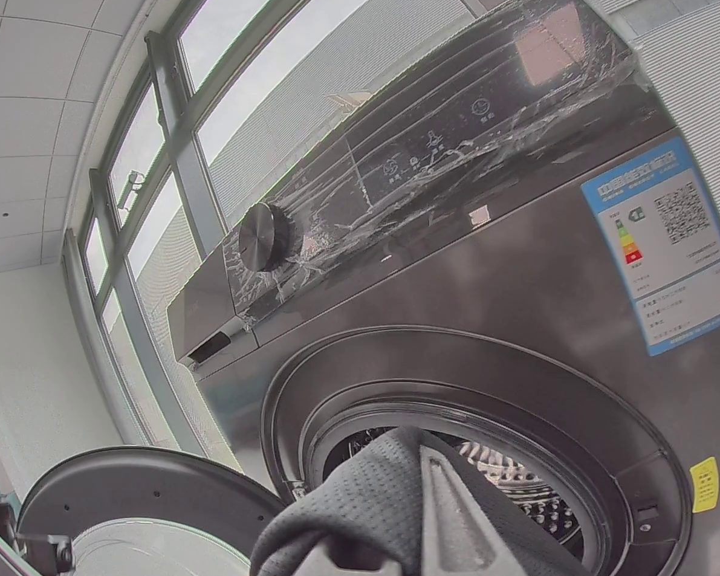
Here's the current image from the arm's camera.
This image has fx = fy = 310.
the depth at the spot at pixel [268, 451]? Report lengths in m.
Somewhere near 0.377 meters.
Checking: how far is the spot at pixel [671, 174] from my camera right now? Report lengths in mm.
111 millimeters, roughly.
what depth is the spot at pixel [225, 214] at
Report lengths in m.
1.537 meters.
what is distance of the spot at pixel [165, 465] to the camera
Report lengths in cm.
About 31.9 centimeters.
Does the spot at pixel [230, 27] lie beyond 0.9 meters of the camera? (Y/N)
Y
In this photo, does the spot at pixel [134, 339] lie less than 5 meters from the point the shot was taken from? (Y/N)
Y
